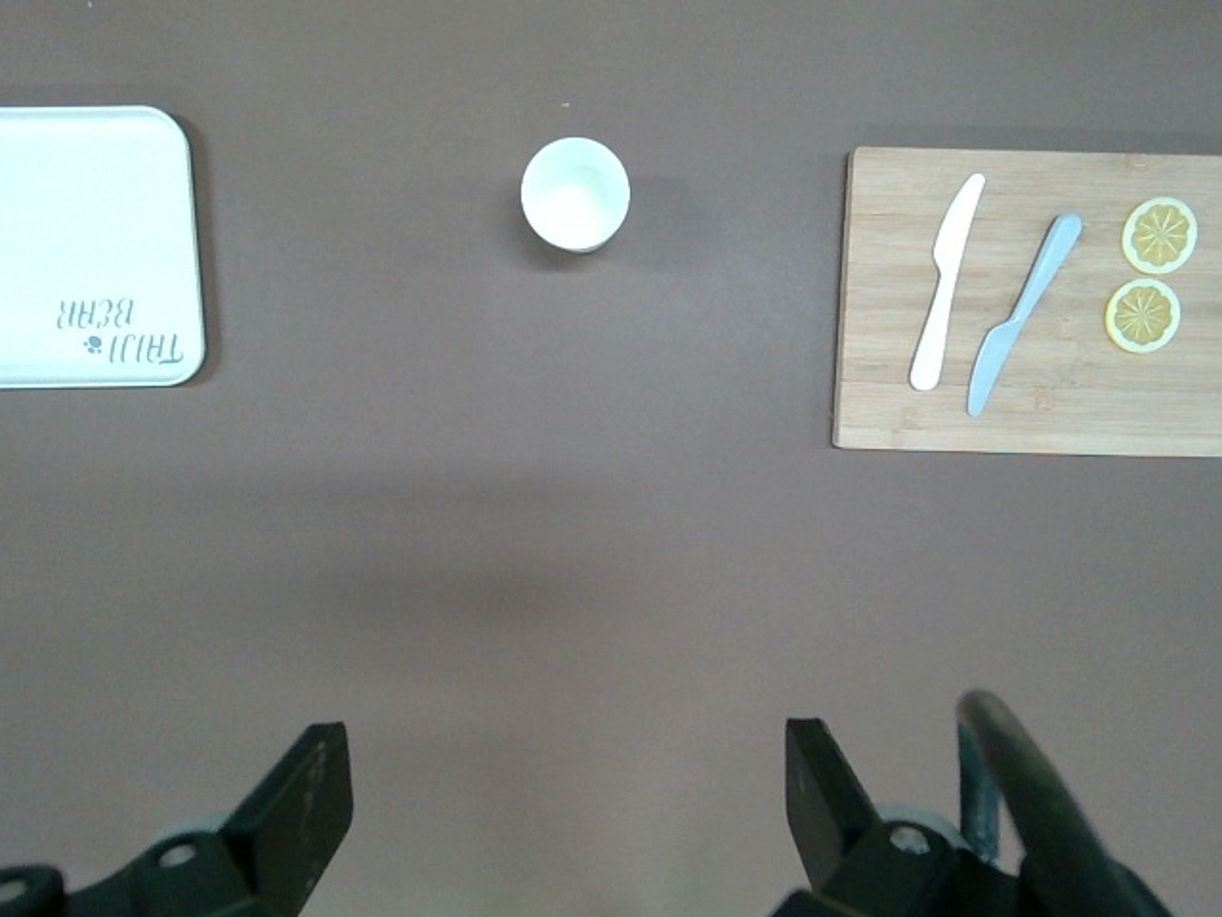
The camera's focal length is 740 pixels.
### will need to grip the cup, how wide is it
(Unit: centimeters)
7.6

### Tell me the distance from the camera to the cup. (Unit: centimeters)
52.9

